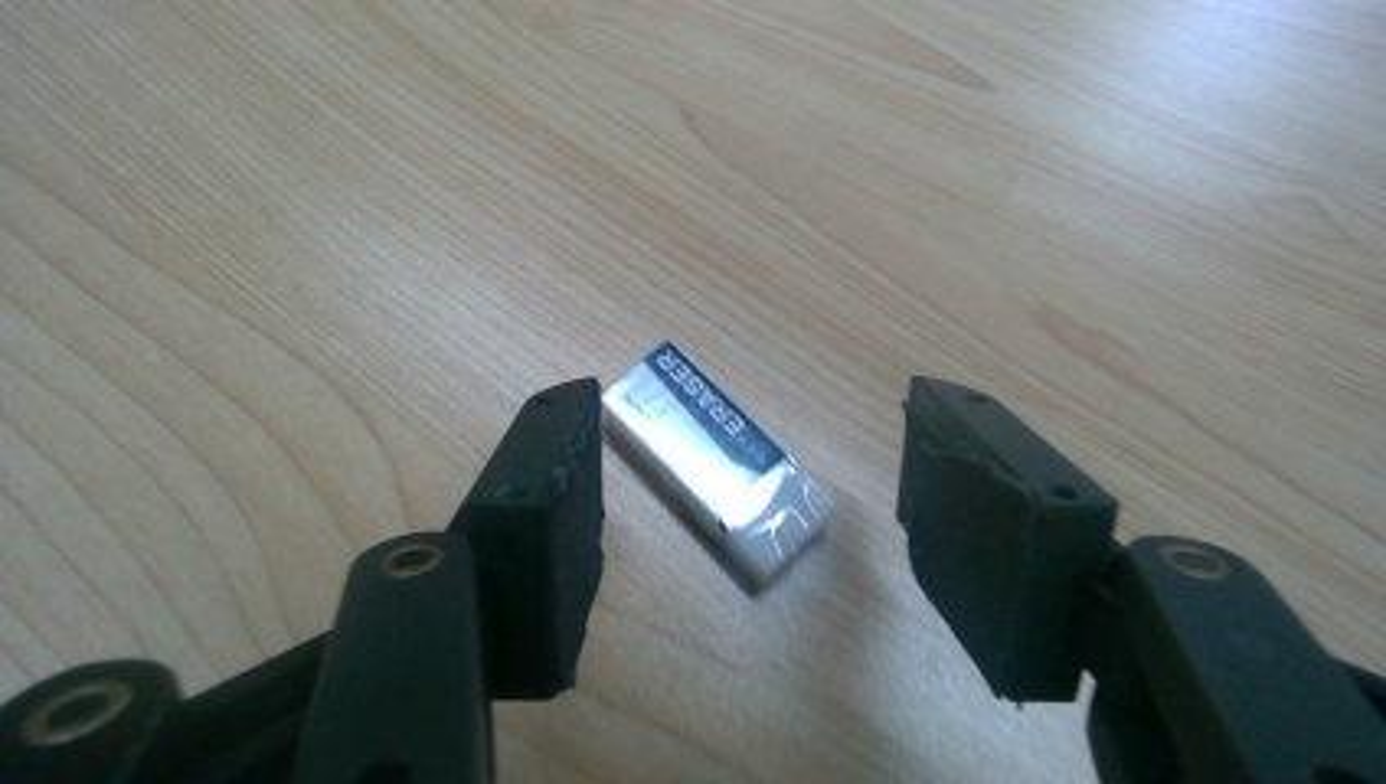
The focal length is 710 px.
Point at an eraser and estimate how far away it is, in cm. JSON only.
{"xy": [714, 458], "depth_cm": 12.1}
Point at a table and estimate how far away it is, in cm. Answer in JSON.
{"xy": [328, 197], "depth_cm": 15.7}
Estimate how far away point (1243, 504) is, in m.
0.13
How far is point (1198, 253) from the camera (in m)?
0.15
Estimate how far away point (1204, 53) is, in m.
0.18
